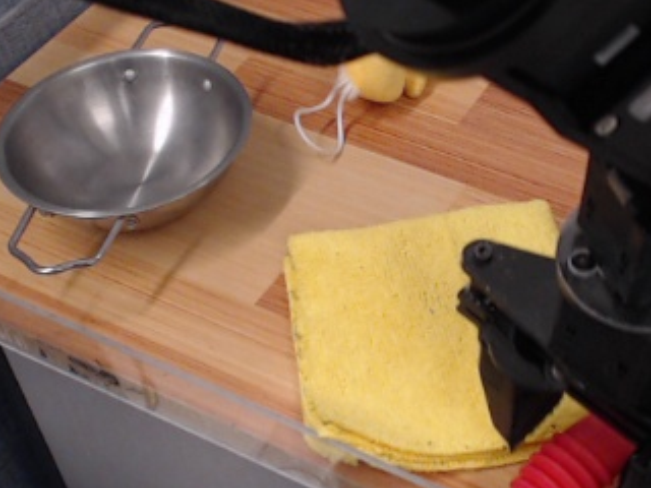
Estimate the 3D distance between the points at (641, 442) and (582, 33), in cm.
17.0
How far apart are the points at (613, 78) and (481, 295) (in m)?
0.154
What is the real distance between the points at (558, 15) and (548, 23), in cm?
0.2
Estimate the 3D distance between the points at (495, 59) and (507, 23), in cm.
0.7
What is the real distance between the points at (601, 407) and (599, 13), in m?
0.170
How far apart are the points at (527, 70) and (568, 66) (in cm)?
0.8
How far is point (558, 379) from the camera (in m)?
0.348
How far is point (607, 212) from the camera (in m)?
0.273
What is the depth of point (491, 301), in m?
0.356
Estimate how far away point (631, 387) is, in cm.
31.0
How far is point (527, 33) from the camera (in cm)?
16.9
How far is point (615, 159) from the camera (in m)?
0.221
